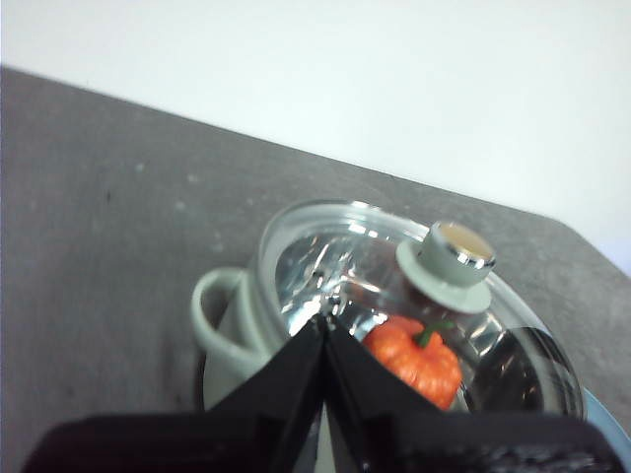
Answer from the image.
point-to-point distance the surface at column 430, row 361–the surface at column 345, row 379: 0.251m
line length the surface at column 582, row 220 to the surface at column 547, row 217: 0.115m
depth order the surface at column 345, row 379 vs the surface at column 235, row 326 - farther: the surface at column 235, row 326
